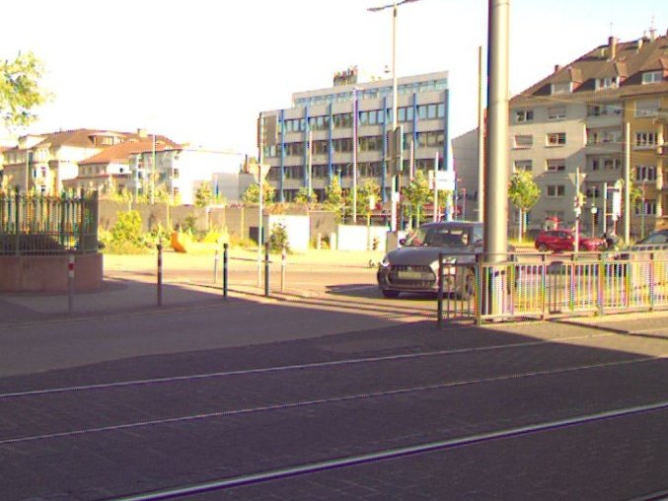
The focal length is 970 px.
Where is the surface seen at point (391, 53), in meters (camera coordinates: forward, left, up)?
(33.88, -1.86, 6.55)

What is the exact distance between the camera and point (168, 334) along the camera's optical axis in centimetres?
1147

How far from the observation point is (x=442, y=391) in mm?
7873

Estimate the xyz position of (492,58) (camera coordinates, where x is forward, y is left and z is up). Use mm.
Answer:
(14050, -2183, 2610)

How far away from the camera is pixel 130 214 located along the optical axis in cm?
4458

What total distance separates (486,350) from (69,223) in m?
10.0

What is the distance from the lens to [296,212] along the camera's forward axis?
56.5 metres

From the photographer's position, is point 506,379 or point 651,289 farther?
point 651,289

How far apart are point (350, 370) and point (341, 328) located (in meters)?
2.85

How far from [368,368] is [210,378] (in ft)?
4.93

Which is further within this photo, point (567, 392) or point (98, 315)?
point (98, 315)

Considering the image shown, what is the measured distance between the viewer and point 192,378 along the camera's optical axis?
8.27 meters

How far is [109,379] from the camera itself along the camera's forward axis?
805 centimetres

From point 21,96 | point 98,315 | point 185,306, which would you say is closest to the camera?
point 98,315

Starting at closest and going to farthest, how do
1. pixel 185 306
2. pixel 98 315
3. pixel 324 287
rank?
pixel 98 315 → pixel 185 306 → pixel 324 287

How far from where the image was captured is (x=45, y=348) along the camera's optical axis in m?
10.1

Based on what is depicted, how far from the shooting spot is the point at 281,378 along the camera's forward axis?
27.4 ft

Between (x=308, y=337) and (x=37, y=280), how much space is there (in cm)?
812

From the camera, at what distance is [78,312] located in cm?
1398

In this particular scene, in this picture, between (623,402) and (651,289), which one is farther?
(651,289)

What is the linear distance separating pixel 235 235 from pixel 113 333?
1731 inches

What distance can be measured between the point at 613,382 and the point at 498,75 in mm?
6550

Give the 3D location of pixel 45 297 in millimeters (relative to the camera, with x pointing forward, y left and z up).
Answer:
(15264, 4674, -737)
